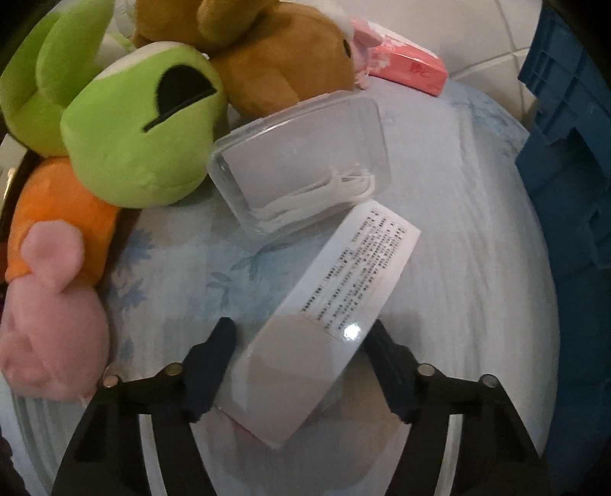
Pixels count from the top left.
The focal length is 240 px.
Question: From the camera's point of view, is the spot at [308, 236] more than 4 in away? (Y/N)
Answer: Y

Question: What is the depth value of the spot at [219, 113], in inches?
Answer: About 4.1 in from the camera.

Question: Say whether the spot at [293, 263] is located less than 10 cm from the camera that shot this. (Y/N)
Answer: N

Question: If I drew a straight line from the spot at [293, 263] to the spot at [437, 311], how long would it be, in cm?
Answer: Approximately 9.3 cm.

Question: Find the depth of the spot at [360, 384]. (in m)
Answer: About 0.110 m from the camera.

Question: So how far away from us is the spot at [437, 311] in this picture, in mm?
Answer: Approximately 125 mm.

